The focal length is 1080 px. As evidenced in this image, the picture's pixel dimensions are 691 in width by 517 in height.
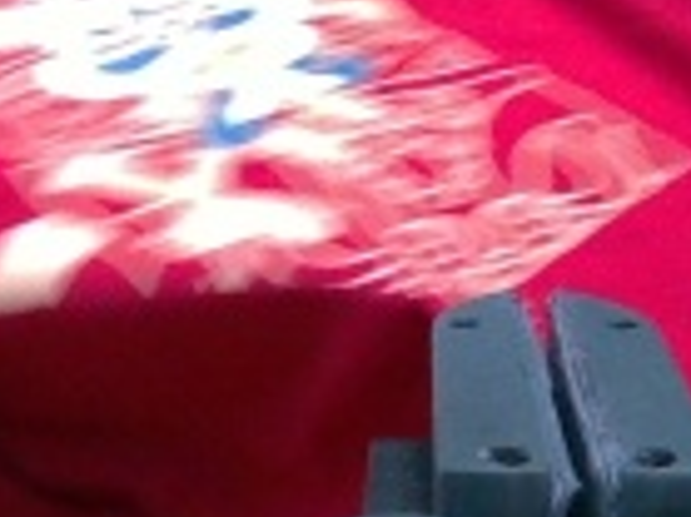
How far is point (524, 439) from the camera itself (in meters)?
0.083

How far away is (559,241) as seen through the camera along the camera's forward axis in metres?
0.289

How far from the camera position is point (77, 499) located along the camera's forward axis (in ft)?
0.743

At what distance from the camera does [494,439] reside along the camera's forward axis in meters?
0.083
